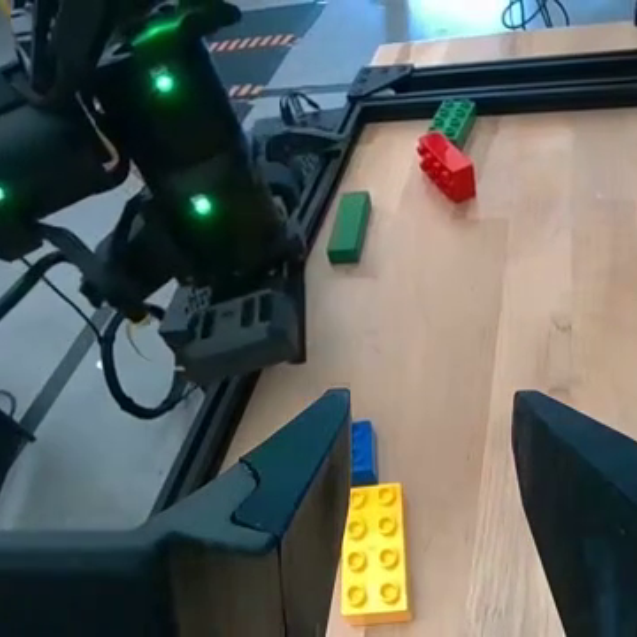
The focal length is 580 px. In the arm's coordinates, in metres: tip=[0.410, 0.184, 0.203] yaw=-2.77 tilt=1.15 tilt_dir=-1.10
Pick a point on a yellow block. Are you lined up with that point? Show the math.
Yellow block: pixel (377, 552)
Where the gripper would land if it went straight down: below the image
Error right in the image: about -0.052 m
Error up in the image: about 0.057 m
Image right, in the arm's axes = (cos(yaw), sin(yaw)) = (cos(-2.77), sin(-2.77)) = (-0.932, -0.363)
Image up, in the arm's axes = (-sin(yaw), cos(yaw)) = (0.363, -0.932)
Move = error right * image right + error up * image up = -0.052 * (-0.932, -0.363) + 0.057 * (0.363, -0.932) = (0.069, -0.034) m
New position = tip + move = (0.410, 0.184) + (0.069, -0.034) = (0.479, 0.150) m
Length of the move = sqrt(0.069^2 + (-0.034)^2) = 0.077 m
Lined up (within 0.02 m)? 0.077 >= 0.02, so no
